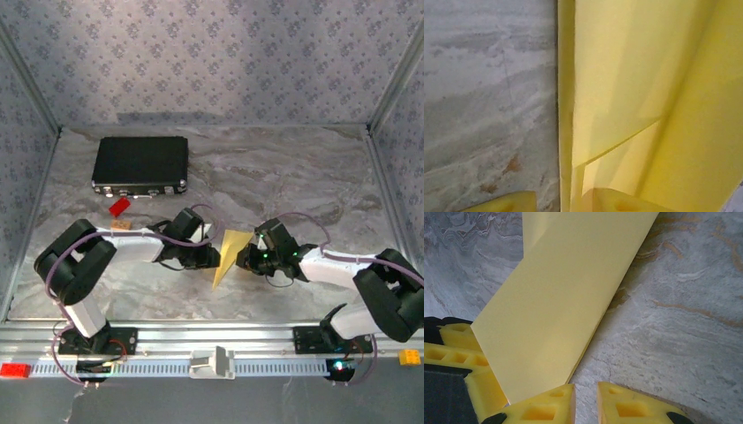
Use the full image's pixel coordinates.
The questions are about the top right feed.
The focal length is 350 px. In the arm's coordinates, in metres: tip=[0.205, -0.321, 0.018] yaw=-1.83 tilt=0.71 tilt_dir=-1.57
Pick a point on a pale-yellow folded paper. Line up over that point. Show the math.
Pale-yellow folded paper: at (697, 40)
Going straight down, the gripper lands at: (559, 206)
Offset right in the image ~ 0.049 m
Offset up in the image ~ 0.040 m
Image right, in the arm's axes = (cos(yaw), sin(yaw)) = (cos(-1.83), sin(-1.83)) = (-0.256, -0.967)
Image up, in the arm's axes = (-sin(yaw), cos(yaw)) = (0.967, -0.256)
Move = offset right * image right + offset up * image up = 0.049 * (-0.256, -0.967) + 0.040 * (0.967, -0.256) = (0.026, -0.058) m
Goal = tip + move = (0.205, -0.321) + (0.026, -0.058) = (0.231, -0.379) m
Distance to move = sqrt(0.026**2 + (-0.058)**2) = 0.064 m
Lined up already (within 0.02 m)? 0.064 >= 0.02, so no
